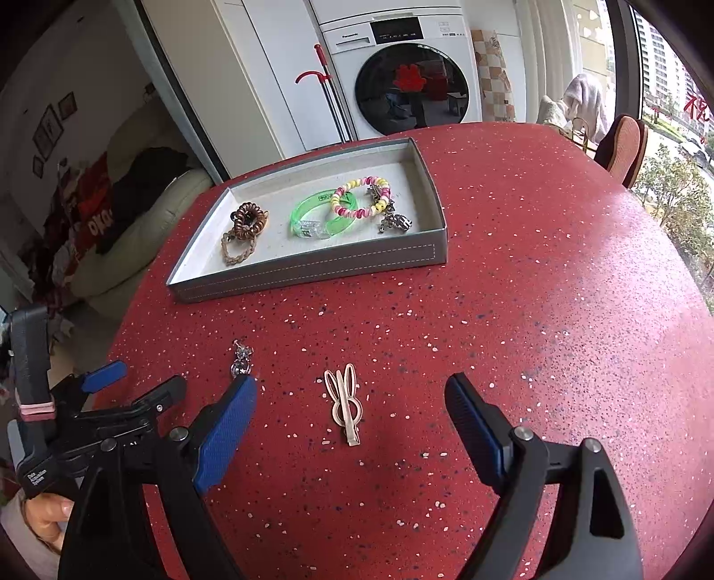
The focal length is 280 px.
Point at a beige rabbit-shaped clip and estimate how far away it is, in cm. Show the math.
Pixel: (340, 387)
Opposite edges: (332, 408), (360, 402)
Span in the image = √((360 - 332)² + (408 - 402)²) = 29 px
True span ≈ 1.9 cm
Distance = focal length × true span / span in the image = 280 × 1.9 / 29 = 18.3 cm
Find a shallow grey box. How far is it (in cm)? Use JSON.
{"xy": [284, 258], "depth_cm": 21.9}
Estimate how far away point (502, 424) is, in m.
0.074
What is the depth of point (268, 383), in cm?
19.5
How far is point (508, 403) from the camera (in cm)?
13.9
